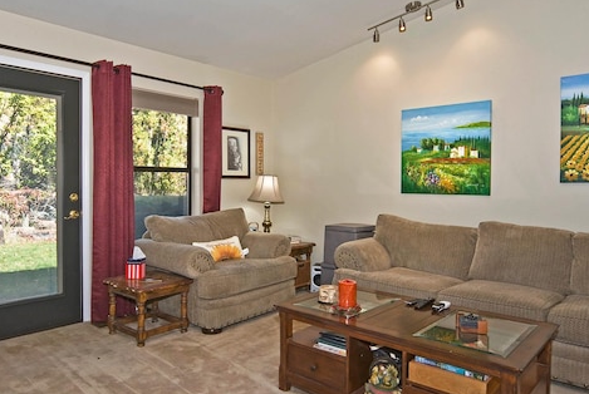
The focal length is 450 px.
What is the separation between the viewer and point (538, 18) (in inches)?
145

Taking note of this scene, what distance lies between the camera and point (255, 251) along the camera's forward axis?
4318mm

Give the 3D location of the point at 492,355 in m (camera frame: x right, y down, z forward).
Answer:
(0.81, 0.65, 1.90)

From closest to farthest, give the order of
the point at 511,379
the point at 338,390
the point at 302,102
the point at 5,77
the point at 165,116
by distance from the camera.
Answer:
the point at 511,379
the point at 338,390
the point at 5,77
the point at 165,116
the point at 302,102

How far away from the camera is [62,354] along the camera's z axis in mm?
3041

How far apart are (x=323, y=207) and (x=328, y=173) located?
390 mm

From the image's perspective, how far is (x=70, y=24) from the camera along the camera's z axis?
139 inches

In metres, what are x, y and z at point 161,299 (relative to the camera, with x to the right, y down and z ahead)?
(-1.13, 0.87, 3.81)

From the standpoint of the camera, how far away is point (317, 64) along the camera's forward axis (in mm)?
5132

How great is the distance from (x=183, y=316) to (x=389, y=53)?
3.17 metres

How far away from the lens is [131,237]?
3.91 metres

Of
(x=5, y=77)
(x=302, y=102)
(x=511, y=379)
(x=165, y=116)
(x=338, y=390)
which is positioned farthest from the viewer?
(x=302, y=102)

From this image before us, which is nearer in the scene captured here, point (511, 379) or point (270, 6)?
point (511, 379)

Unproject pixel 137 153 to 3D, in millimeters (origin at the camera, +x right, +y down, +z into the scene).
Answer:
(-1485, -410, 4220)

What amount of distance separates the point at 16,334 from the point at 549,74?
181 inches

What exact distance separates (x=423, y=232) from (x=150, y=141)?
2.69 meters

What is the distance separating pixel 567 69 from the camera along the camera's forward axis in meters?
3.57

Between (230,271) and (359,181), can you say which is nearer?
(230,271)

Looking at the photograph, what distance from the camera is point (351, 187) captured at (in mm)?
4903

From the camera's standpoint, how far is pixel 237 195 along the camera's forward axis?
16.9 feet

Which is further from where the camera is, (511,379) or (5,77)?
(5,77)

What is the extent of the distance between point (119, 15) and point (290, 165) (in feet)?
8.43

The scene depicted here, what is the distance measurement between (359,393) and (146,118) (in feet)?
10.4
